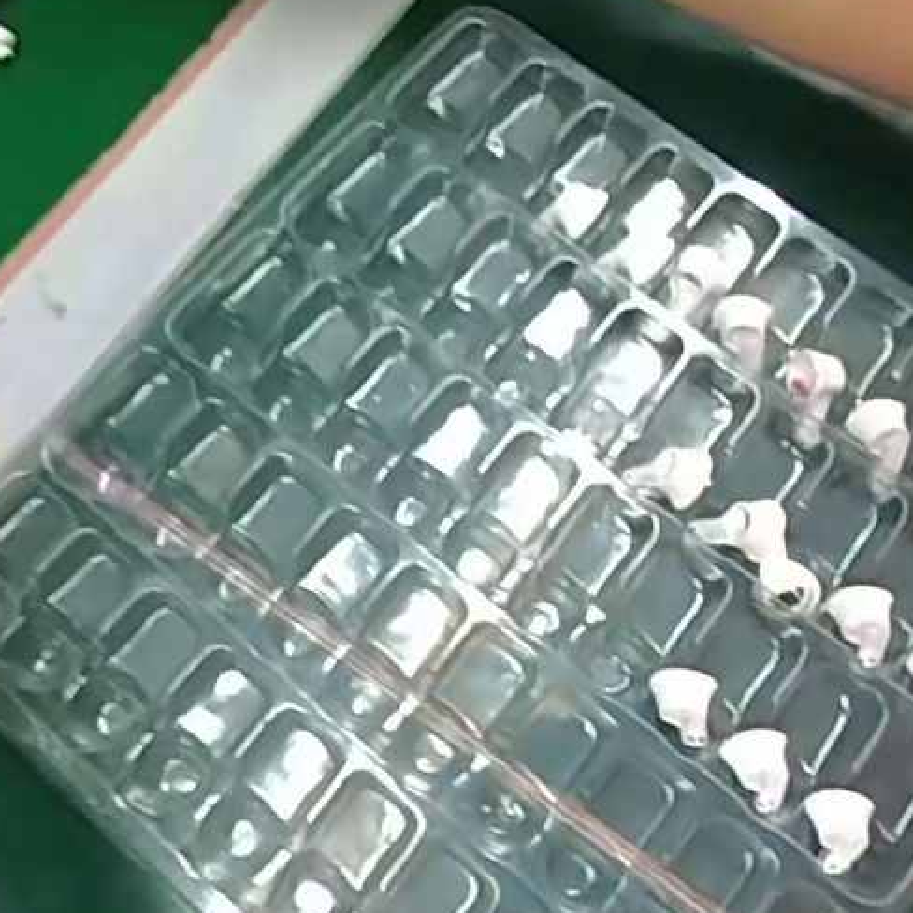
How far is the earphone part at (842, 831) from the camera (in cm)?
26.7
